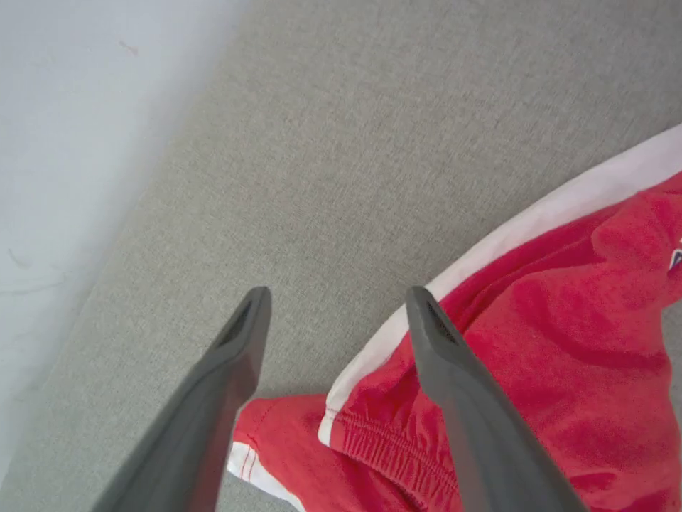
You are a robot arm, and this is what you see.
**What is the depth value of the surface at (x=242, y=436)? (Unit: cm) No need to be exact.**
Estimated at 22 cm.

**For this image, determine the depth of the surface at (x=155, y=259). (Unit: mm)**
I'd say 273 mm.

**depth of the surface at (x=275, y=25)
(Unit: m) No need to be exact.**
Looks like 0.26 m.

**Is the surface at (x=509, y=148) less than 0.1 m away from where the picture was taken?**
no

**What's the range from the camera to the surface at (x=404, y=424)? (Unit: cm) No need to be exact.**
Depth: 17 cm.

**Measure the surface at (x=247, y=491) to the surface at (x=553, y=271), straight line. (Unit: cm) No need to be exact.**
Straight line: 22 cm.

